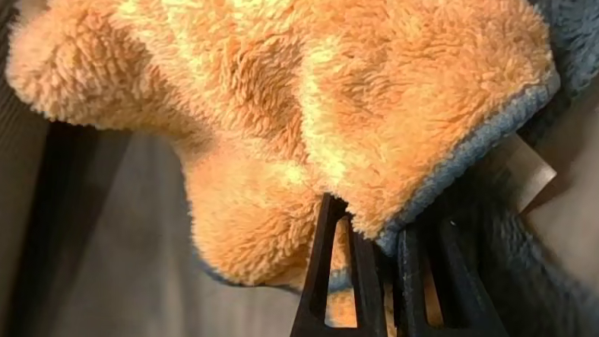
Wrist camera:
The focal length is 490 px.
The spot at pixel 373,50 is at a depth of 4.1 inches.
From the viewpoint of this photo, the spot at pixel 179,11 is 4.6 inches away.
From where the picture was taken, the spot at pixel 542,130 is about 4.5 inches away.
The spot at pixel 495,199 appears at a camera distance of 4.7 inches.
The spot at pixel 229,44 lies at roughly 4.4 inches from the camera.
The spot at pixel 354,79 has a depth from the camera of 4.2 inches.
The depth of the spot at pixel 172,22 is 4.6 inches.
